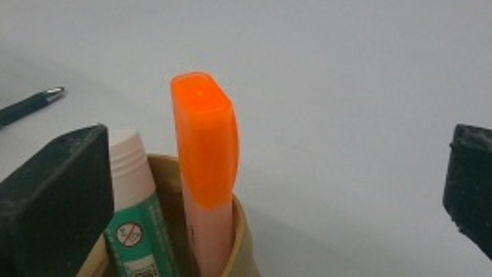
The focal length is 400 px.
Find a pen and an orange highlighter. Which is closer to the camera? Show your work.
Pen: pixel (34, 104), depth ~ 31.9 cm
Orange highlighter: pixel (205, 117), depth ~ 11.6 cm
Comparison: 11.6 < 31.9
Closer: orange highlighter
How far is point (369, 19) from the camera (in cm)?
34.7
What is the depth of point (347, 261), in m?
0.207
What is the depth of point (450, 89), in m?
0.279
